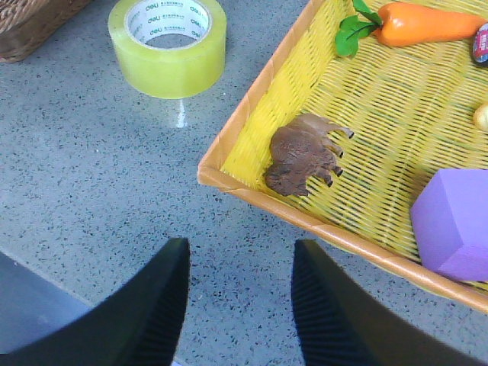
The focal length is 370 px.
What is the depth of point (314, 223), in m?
0.23
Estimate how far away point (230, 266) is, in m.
0.29
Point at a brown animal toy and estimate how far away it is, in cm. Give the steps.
Position in the image: (305, 152)
Endpoints: (270, 146), (342, 168)
Size in the image = sqrt((342 - 270)^2 + (168 - 146)^2) = 75 px
Physical size ≈ 5.9 cm
Depth = focal length * physical size / size in the image = 370 * 5.9 / 75 = 29.1 cm
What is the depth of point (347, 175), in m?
0.32
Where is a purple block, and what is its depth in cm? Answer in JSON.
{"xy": [454, 220], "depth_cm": 24.3}
